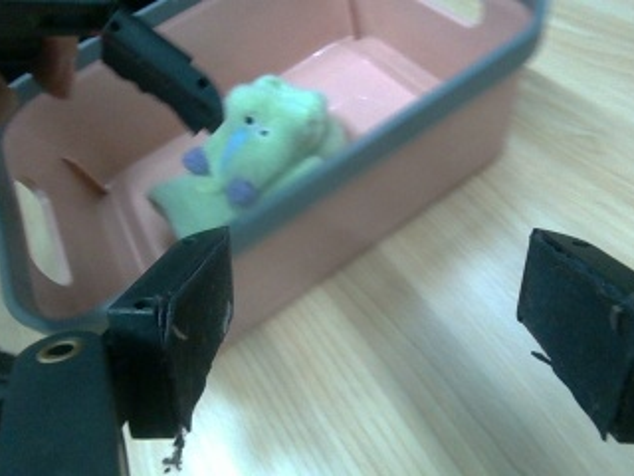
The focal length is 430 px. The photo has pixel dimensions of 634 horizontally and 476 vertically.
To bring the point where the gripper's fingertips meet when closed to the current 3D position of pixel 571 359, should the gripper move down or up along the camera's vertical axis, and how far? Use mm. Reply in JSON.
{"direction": "down", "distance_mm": 17}

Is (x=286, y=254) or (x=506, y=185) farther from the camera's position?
(x=506, y=185)

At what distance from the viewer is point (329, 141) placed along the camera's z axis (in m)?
0.244

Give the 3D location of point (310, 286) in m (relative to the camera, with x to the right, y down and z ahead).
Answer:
(-0.003, 0.027, 0.236)

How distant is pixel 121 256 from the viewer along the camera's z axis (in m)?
0.283

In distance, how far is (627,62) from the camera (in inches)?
10.58

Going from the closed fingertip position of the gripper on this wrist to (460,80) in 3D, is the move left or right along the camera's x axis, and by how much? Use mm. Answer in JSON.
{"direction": "right", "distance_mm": 46}

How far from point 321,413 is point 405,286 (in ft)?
0.250

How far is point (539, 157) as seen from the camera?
0.814ft

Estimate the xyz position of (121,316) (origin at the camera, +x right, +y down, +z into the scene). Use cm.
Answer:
(-2.9, 1.2, 6.5)

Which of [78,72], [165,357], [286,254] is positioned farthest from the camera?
[78,72]

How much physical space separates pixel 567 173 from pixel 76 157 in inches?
12.32

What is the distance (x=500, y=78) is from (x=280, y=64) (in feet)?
0.651

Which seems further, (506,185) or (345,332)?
(506,185)

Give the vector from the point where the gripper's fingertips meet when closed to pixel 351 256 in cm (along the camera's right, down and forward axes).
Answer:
(0.6, 0.4, 12.6)

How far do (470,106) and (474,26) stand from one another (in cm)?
7.4

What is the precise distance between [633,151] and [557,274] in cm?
20.9

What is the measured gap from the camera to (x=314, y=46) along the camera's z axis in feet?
1.121

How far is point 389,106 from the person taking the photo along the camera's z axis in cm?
29.9

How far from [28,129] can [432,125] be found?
244mm

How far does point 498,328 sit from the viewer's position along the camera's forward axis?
0.669 ft

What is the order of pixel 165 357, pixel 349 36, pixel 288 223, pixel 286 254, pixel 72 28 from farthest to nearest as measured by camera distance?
pixel 349 36
pixel 286 254
pixel 288 223
pixel 72 28
pixel 165 357

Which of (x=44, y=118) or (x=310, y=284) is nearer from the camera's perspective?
(x=310, y=284)

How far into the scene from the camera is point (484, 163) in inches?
9.81

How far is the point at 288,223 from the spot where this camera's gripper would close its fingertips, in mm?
70

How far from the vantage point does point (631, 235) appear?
211 millimetres

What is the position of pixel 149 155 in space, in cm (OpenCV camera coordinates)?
(-12.6, -6.2, 33.1)
